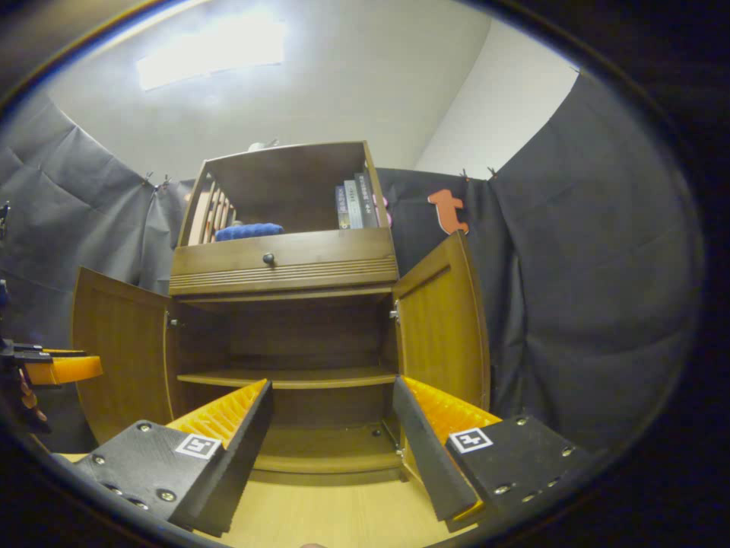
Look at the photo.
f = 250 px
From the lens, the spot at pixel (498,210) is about 1.15 m away.
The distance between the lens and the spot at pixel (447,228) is 1.09 m.
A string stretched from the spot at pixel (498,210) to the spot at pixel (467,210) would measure 0.20 m.
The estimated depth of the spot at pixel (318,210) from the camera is 1.00 m.
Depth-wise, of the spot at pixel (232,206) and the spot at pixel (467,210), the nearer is the spot at pixel (232,206).
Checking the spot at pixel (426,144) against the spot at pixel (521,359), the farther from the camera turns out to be the spot at pixel (426,144).
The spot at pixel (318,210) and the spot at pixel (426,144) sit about 2.00 m from each other.
